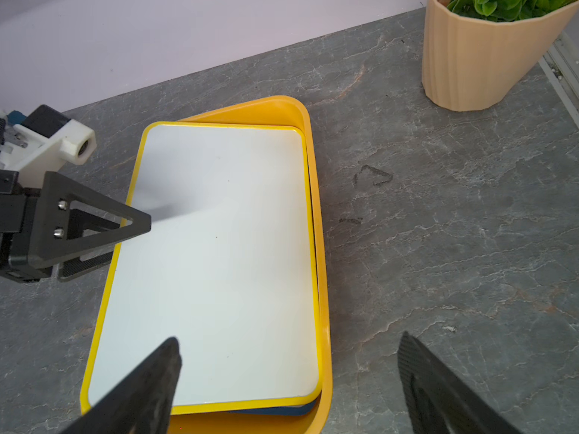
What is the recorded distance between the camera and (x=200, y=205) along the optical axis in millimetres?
285

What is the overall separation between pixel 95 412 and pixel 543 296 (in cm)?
34.6

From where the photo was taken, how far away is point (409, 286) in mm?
275

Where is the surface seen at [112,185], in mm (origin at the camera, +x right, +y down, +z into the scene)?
(-318, -53, 450)

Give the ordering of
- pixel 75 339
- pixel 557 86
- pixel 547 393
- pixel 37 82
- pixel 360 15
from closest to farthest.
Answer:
pixel 547 393 → pixel 557 86 → pixel 75 339 → pixel 360 15 → pixel 37 82

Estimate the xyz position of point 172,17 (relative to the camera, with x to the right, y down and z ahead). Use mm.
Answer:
(-208, -329, 435)

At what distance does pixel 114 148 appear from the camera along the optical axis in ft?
1.599

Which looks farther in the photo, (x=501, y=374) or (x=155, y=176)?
(x=155, y=176)

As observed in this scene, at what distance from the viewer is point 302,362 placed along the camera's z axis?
8.95 inches

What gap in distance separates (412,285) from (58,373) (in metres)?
0.468

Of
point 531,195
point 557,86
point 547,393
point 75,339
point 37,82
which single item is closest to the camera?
point 547,393

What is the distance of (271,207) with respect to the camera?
0.946 ft

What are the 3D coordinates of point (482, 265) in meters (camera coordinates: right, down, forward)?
(0.202, 0.047, 0.266)

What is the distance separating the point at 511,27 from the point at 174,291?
38.7 cm

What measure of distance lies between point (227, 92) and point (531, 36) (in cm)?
41.9

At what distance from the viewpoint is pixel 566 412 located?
0.702ft

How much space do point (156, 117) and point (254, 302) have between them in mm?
424

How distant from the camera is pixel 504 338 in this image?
24.1cm

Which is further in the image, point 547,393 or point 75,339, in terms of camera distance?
point 75,339

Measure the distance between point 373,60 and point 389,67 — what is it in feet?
0.098

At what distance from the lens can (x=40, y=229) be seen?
164mm

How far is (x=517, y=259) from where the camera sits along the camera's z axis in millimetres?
260

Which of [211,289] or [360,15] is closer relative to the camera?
[211,289]
